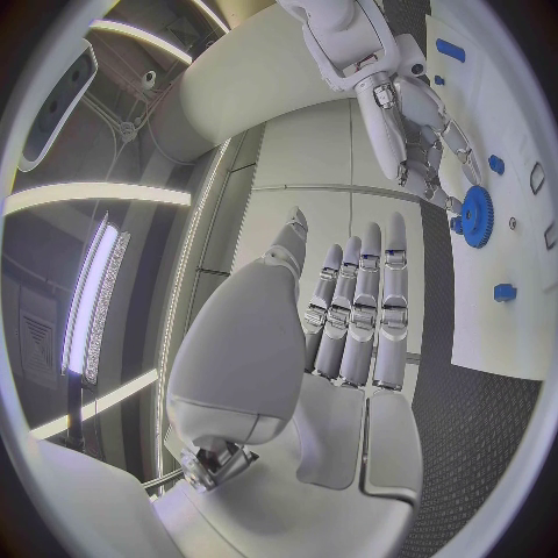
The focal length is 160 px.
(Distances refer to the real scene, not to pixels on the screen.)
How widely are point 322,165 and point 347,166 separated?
19.9 centimetres

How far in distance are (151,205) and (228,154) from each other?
1207mm

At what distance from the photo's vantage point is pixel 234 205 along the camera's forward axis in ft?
5.70

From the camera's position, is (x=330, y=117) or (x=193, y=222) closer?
(x=330, y=117)

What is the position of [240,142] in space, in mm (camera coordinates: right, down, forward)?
(-627, -1687, 1985)

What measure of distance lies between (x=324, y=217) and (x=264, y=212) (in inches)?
19.61

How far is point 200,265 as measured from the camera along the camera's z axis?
174.6 centimetres

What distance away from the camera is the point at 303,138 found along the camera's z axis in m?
1.23

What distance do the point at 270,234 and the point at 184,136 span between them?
1.66m

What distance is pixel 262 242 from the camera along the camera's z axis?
1.21 meters

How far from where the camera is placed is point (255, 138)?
186.3 cm

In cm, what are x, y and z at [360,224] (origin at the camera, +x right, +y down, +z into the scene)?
(53.3, -30.4, 95.2)

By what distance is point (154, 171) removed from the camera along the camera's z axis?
155.9 cm

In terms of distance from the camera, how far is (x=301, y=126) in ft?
4.16

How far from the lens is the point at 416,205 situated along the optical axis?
2.709 feet

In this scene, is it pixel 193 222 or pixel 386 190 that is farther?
pixel 193 222

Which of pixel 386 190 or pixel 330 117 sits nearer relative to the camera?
pixel 386 190

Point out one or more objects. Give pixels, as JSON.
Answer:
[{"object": "gear", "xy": [474, 214]}]
